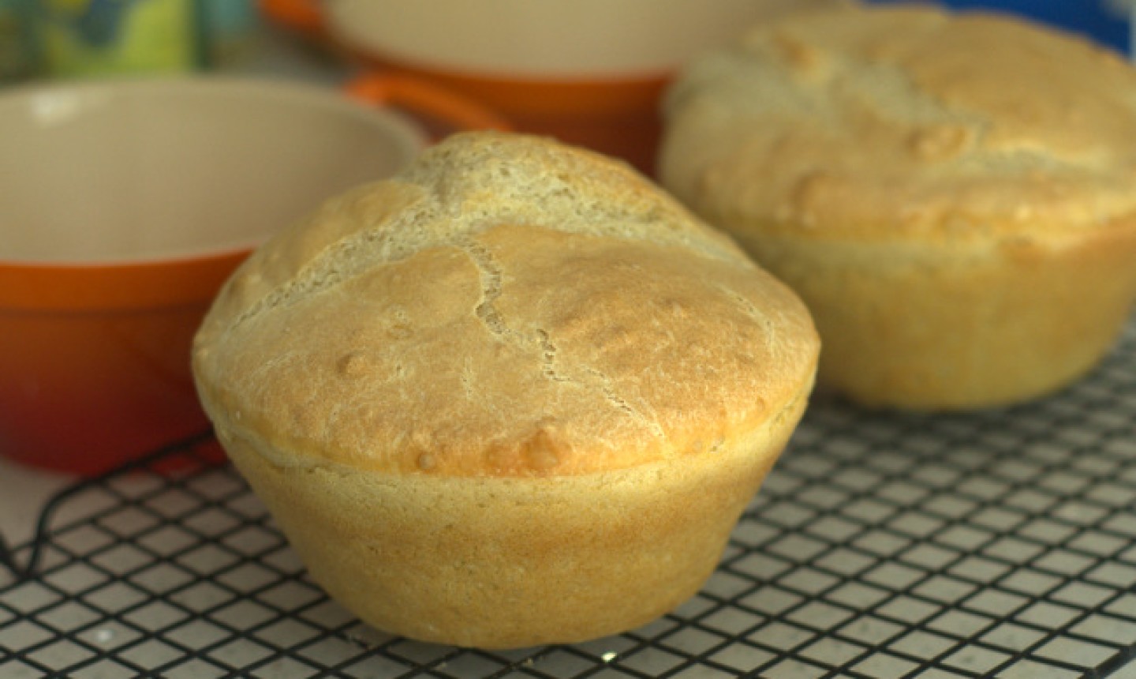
Input: Would you mind estimating how wide the round loaf of bread at (506,392) is? Reply in plain English.
Output: Width-wise, the round loaf of bread at (506,392) comes in at 0.135 m.
Input: Do you think the round loaf of bread at (506,392) or the orange cookware handle at (425,100) is closer to the camera? Reply in plain English.
Output: Of the round loaf of bread at (506,392) and the orange cookware handle at (425,100), nearest the camera position is the round loaf of bread.
